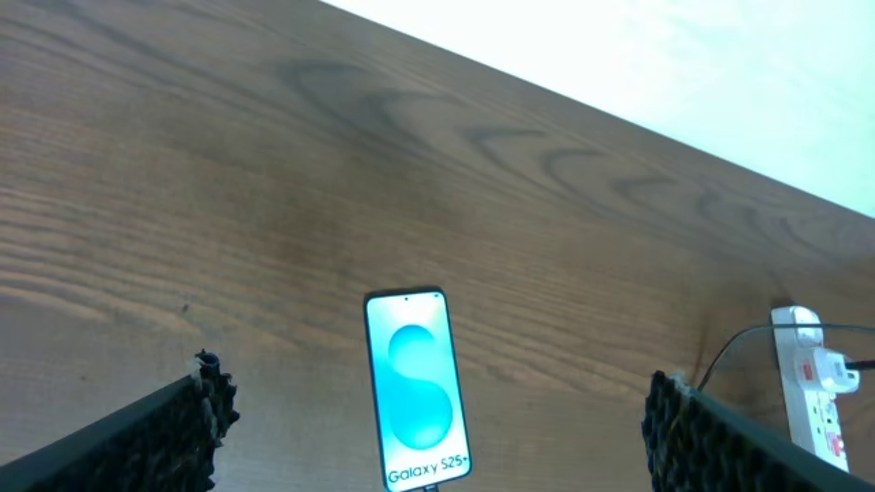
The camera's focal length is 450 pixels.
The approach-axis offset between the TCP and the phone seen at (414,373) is 8.7 inches.
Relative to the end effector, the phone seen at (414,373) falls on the left.
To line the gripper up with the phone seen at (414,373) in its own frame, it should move 0.9 inches left and 7.5 inches down.
